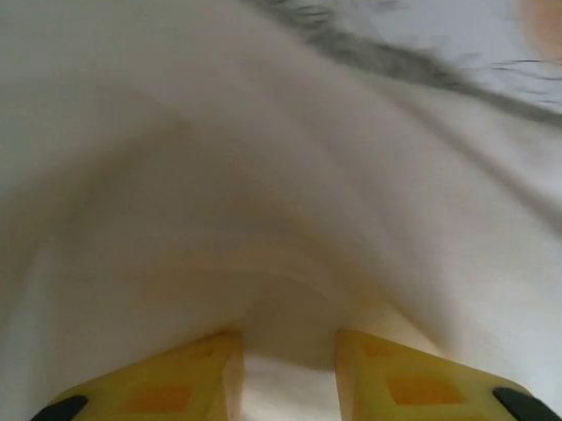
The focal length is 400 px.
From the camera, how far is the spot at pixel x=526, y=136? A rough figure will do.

10 cm

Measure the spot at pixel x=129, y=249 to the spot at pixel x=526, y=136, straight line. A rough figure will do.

10 cm

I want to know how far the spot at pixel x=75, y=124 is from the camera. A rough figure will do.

8 cm

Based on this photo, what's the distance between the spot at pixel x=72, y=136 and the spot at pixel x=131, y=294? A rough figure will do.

3 cm

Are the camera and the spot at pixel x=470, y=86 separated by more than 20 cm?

no

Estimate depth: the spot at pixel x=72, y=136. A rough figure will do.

8 cm

